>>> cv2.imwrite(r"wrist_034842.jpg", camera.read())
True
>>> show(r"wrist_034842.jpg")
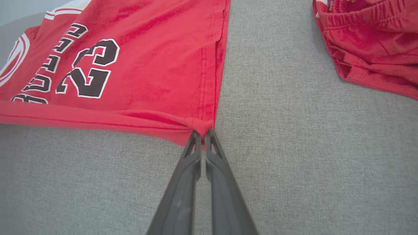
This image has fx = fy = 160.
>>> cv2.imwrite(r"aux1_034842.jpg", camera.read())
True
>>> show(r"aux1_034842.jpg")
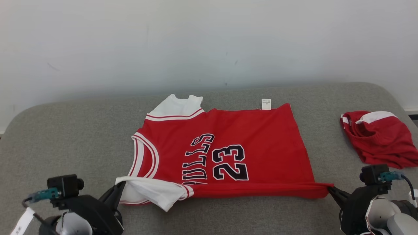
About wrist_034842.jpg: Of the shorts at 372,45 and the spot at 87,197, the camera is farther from the spot at 87,197.
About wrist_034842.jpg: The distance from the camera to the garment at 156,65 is 19.9 cm.
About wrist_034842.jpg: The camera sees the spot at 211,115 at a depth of 16.5 cm.
